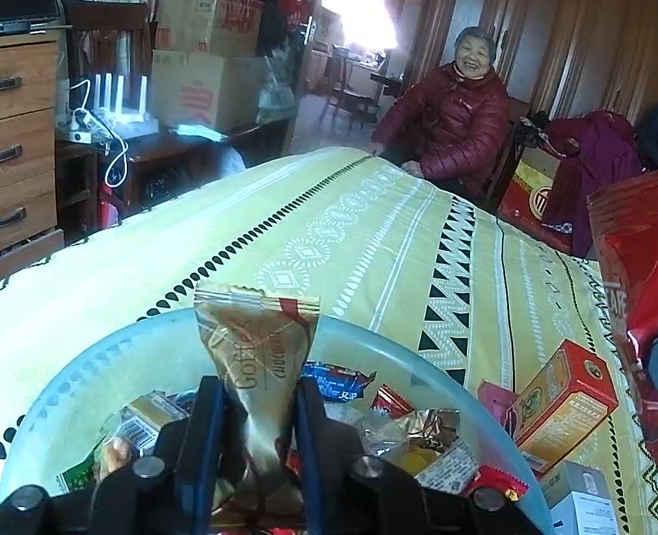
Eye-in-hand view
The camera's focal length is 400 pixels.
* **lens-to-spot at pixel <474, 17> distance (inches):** 69
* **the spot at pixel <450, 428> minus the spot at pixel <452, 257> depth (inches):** -22
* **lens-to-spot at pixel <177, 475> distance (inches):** 3
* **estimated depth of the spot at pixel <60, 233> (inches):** 39
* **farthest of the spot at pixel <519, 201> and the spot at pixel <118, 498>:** spot at pixel <519, 201>
